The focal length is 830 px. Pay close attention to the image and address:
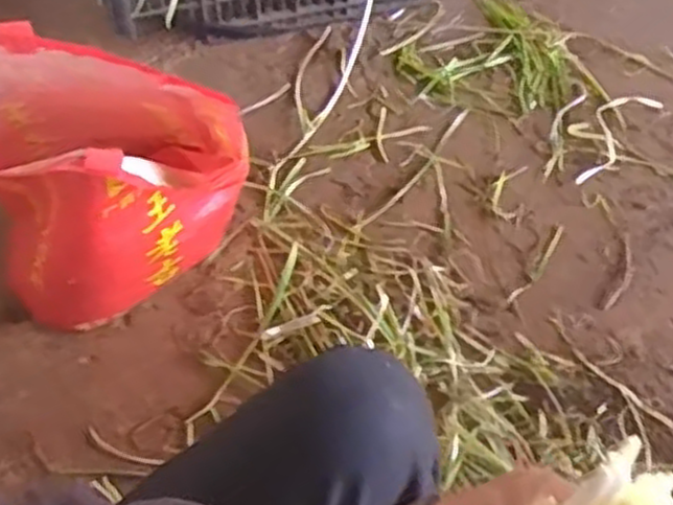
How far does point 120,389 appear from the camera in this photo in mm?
973

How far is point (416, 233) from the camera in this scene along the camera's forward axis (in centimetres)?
109.1

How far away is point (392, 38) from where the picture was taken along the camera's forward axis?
1300mm

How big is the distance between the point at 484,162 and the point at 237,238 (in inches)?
14.02

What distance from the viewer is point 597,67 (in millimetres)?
1246

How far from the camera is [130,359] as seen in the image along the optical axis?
0.996 meters

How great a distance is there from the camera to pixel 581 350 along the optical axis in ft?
3.389

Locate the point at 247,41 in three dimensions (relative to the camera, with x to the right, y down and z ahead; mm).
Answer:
(-138, -326, 1275)

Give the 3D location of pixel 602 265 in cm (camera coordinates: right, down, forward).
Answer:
(33.4, 1.6, 108.3)

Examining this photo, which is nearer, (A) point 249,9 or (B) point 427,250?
(B) point 427,250

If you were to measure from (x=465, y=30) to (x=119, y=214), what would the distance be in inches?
28.61

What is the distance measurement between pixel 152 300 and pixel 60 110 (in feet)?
0.871

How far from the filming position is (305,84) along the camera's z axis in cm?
123.1

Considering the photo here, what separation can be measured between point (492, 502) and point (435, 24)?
109.0 centimetres

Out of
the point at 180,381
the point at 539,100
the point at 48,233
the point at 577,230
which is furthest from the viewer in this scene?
the point at 539,100

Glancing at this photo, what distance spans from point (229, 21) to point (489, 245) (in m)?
0.520

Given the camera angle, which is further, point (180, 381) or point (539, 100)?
point (539, 100)

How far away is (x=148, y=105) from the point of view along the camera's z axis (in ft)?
2.778

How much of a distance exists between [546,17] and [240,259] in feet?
2.068

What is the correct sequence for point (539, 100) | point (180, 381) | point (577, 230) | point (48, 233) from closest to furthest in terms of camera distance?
1. point (48, 233)
2. point (180, 381)
3. point (577, 230)
4. point (539, 100)

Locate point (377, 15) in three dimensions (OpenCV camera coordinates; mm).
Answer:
(64, -372, 1309)

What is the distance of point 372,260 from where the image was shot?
106.7 cm

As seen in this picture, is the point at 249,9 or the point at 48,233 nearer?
the point at 48,233
